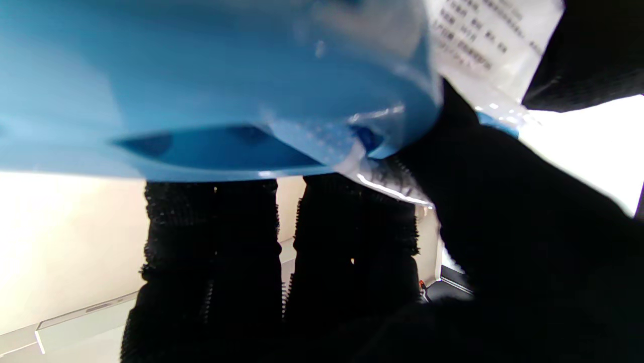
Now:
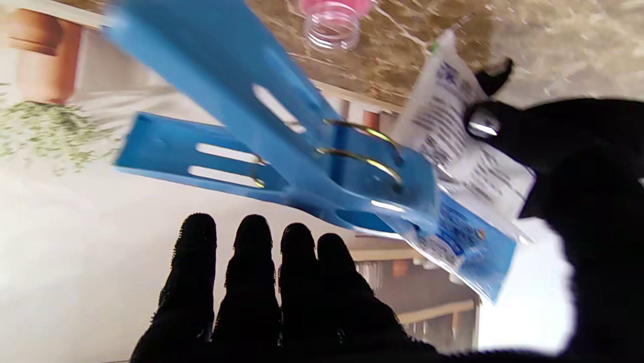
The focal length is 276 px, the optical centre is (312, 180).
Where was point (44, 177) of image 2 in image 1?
out of view
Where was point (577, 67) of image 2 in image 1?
out of view
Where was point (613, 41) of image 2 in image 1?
out of view
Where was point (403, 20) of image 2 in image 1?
out of view
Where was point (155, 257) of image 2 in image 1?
[108, 198]
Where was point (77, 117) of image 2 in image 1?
out of view
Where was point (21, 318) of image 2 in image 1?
out of view
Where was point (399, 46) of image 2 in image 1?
out of view
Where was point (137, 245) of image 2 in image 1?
[80, 189]
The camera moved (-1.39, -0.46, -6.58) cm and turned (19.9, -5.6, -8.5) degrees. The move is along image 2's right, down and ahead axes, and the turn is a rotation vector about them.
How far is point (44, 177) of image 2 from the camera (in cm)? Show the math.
Same point in image 1: out of view, so can't triangulate
Estimated depth ≈ 49.2 cm
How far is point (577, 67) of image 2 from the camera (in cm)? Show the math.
Same point in image 1: out of view, so can't triangulate
Estimated depth ≈ 46.8 cm
